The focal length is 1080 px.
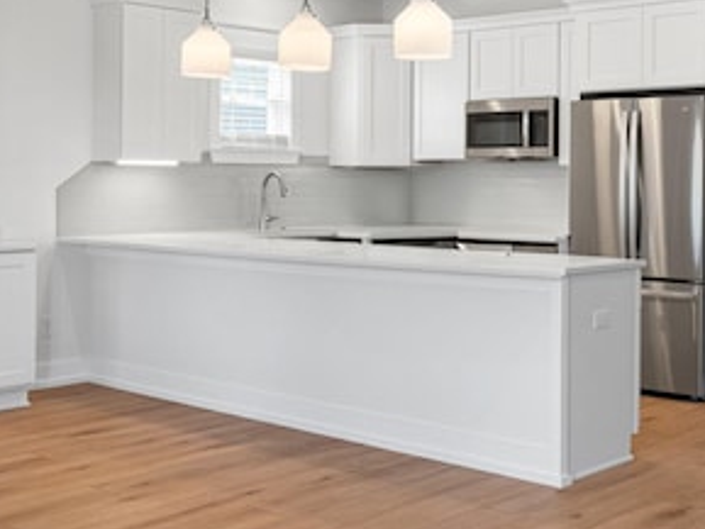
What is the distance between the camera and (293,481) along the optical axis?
15.0 ft

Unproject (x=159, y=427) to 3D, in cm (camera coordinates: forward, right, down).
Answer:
(558, -95, 81)

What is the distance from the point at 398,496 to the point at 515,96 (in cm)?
371

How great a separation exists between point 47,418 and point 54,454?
2.63 feet

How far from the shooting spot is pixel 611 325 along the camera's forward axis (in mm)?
4636

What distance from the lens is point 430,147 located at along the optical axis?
25.8ft

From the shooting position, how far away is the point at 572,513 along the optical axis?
4081 mm

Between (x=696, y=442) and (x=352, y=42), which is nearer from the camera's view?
(x=696, y=442)

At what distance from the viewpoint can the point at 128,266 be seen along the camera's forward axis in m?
6.52

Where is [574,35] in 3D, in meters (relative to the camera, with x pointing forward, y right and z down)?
(6.65, 1.40, -1.44)

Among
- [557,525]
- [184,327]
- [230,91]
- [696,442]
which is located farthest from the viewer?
[230,91]

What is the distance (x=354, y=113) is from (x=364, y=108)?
0.26ft

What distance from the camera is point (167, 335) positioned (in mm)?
6277

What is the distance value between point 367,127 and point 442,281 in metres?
3.31

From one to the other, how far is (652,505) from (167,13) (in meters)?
4.34

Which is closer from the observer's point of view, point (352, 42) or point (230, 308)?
point (230, 308)

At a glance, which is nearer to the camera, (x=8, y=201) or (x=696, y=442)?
(x=696, y=442)

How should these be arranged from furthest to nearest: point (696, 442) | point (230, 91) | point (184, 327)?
point (230, 91), point (184, 327), point (696, 442)

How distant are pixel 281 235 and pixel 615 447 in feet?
11.1

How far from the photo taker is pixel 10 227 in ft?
21.3

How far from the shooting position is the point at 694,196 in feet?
19.7

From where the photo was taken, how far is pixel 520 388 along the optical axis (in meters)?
4.53

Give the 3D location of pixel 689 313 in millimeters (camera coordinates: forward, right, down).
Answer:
(6079, 1922, 280)
